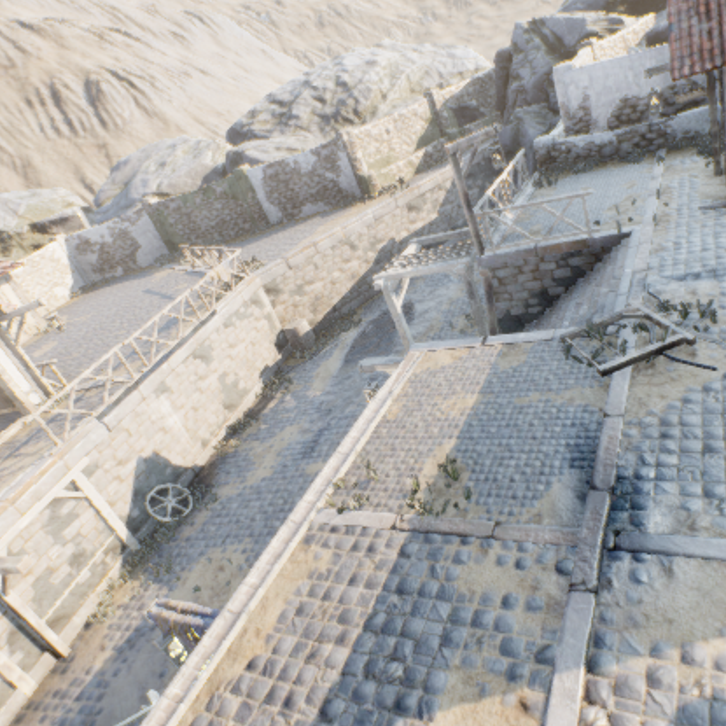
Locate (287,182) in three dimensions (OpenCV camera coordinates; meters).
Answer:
(-3.69, -9.16, 28.88)

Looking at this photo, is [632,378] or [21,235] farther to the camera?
[21,235]

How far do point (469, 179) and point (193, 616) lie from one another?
79.6ft

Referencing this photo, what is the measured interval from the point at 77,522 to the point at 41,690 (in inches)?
137

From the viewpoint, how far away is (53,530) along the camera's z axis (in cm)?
1349

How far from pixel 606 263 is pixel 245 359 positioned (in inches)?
505

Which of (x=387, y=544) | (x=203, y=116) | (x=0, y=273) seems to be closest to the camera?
(x=387, y=544)

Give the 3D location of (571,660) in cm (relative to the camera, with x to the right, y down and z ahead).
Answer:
(194, 276, 503)

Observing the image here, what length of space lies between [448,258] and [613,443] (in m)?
10.3

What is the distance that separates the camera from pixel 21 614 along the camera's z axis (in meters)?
12.3

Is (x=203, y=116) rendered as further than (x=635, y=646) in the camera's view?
Yes

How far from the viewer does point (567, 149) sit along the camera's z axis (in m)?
18.9

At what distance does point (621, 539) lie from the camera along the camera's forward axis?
593cm

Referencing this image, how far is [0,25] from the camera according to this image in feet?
211

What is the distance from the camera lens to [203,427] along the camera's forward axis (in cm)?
1827

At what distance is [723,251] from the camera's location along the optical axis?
10371mm

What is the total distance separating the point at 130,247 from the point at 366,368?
25.6m

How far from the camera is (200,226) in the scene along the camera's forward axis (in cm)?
3187

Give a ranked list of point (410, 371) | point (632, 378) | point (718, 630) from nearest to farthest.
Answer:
point (718, 630) → point (632, 378) → point (410, 371)

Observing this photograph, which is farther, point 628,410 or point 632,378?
point 632,378

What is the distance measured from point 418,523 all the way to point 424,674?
6.75ft

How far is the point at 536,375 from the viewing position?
9.31 meters

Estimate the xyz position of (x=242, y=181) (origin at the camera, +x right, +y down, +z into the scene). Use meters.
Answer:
(-6.06, -9.36, 29.42)
